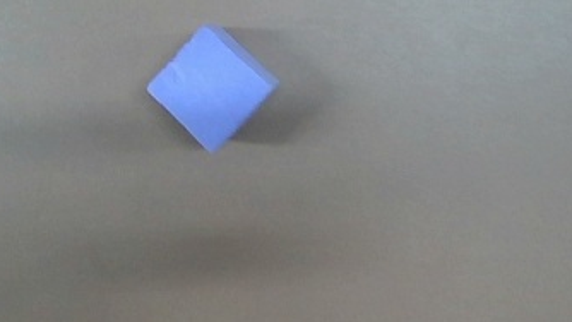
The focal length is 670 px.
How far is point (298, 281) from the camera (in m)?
0.506
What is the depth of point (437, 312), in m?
0.503
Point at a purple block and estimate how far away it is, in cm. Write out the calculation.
Location: (213, 84)
Edges: (179, 120), (246, 51)
Size in pixels = sqrt((246 - 179)^2 + (120 - 51)^2) = 96 px
True size: about 6.2 cm
Depth = focal length * true size / size in pixels = 670 * 6.2 / 96 = 43.3 cm
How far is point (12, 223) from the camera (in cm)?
51.4
